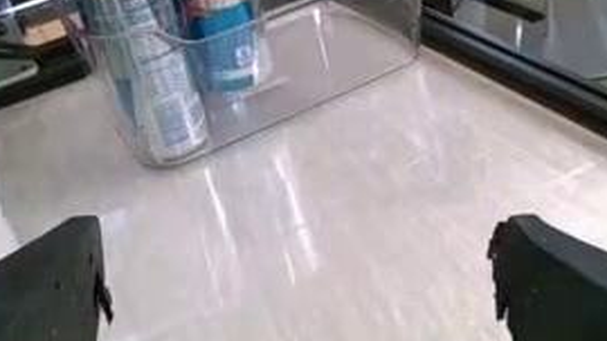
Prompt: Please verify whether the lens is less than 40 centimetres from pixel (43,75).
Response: nope

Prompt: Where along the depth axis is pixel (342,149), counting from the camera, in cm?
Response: around 47.9 centimetres

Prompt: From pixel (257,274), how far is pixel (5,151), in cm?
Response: around 26.6 centimetres

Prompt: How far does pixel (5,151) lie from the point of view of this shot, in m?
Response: around 0.547 metres

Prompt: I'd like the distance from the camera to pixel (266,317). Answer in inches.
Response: around 14.4 inches

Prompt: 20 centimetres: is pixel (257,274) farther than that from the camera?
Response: yep

